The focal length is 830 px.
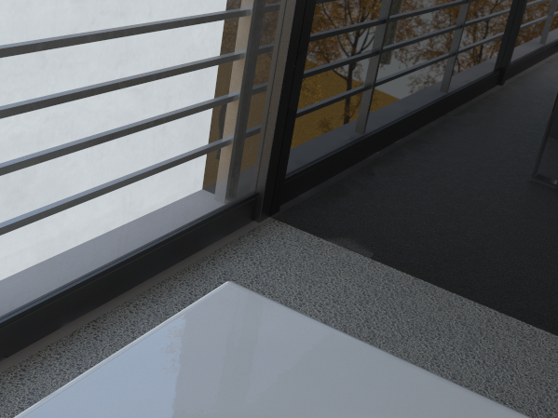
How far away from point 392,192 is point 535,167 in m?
0.44

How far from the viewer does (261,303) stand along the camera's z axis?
4.20 feet

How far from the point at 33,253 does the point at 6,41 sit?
80cm

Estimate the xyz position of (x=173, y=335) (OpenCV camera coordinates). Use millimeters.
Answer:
(-146, 177, 1169)

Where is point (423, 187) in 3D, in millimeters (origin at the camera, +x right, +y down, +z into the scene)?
(423, -63, 2398)

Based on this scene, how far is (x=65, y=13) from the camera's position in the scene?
10.6 ft

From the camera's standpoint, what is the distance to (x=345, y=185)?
254 centimetres

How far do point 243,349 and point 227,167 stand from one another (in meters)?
4.83

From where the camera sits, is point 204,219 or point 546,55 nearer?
point 546,55

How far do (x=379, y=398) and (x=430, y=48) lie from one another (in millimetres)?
1381

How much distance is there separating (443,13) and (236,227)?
2.98 feet

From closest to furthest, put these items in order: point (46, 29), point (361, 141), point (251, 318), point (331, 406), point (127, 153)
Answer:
point (331, 406), point (251, 318), point (361, 141), point (46, 29), point (127, 153)

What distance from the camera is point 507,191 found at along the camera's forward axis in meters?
2.27

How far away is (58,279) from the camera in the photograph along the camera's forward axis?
487 centimetres

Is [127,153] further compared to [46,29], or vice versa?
[127,153]

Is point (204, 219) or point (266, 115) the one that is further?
point (266, 115)

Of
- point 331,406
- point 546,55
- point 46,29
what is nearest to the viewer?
point 331,406

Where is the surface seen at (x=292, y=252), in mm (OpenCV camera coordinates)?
(41, 133, 2523)

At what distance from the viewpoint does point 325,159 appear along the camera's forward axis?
2.55 metres

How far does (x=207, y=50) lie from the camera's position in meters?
3.85

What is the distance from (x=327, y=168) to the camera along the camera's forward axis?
255cm

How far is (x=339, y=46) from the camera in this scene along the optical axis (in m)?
2.41

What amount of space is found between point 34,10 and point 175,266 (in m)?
1.34
